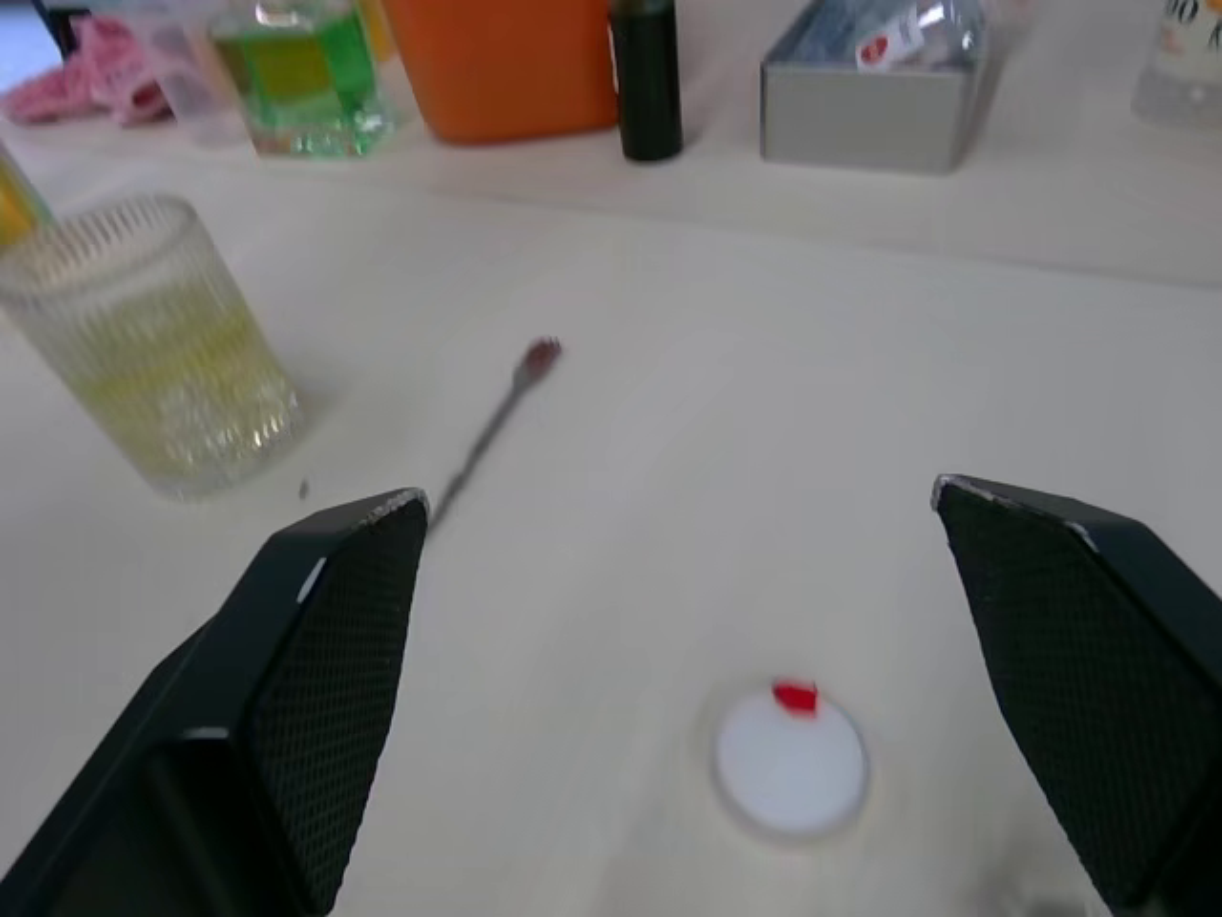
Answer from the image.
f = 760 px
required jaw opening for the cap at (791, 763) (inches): 1.5
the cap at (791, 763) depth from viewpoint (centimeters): 18.2
